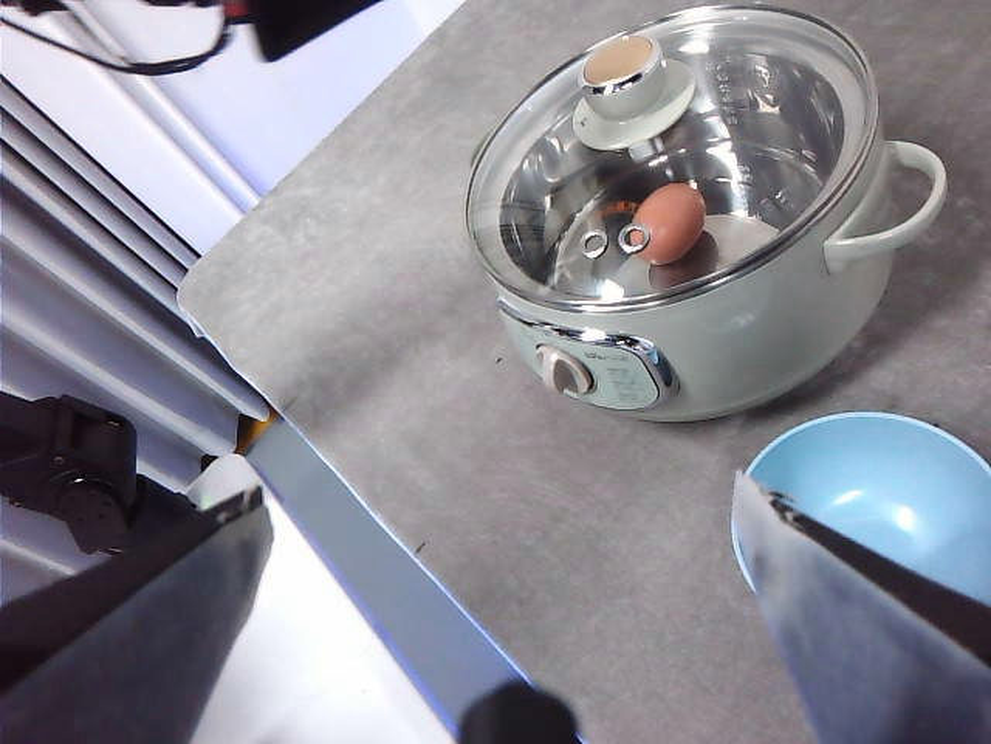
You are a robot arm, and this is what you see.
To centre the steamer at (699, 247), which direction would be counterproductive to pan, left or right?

left

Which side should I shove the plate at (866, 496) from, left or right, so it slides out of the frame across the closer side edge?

left

